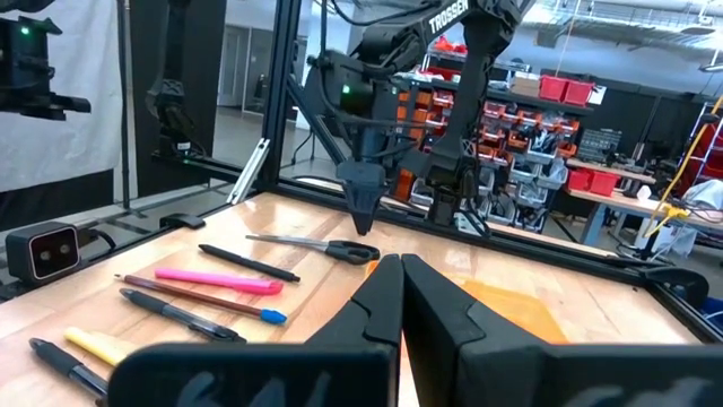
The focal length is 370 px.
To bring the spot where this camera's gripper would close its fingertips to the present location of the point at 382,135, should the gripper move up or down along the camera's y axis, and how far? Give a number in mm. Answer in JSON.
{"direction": "up", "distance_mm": 108}

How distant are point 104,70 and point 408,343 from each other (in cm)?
265.4

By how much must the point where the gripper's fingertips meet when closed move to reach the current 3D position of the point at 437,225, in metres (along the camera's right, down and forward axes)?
(0.131, 0.020, 0.587)

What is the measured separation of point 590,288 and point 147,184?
285.0cm

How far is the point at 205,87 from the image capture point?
109.83 inches

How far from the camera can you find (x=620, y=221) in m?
3.589

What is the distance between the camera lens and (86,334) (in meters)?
0.299

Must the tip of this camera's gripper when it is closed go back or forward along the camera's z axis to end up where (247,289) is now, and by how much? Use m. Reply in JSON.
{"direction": "forward", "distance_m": 0.294}

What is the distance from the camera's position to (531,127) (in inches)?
81.94

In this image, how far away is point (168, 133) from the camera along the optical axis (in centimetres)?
79.7

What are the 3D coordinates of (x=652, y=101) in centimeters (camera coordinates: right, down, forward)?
(287.6, -103.5, 360.3)

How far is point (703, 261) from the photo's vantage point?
3121 mm

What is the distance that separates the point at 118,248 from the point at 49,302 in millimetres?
113

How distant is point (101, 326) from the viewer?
31.5cm

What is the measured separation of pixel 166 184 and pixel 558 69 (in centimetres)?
425.6

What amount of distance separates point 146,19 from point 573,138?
2717mm

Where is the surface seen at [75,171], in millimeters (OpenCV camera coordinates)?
(-1671, -197, 2098)

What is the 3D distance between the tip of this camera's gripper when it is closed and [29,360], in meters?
0.321

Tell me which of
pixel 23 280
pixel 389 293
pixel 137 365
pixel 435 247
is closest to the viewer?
pixel 137 365

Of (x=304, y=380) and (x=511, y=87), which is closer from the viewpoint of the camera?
(x=304, y=380)

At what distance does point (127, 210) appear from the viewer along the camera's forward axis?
2408 mm

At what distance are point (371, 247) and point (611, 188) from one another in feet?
6.975

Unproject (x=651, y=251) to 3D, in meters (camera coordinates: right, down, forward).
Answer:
(2.406, 0.387, 3.027)

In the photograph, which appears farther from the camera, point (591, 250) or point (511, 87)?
point (511, 87)

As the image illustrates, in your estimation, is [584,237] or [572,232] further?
[572,232]

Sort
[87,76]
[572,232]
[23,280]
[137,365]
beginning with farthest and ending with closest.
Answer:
[572,232] > [87,76] > [23,280] > [137,365]

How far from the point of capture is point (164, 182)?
110.61 inches
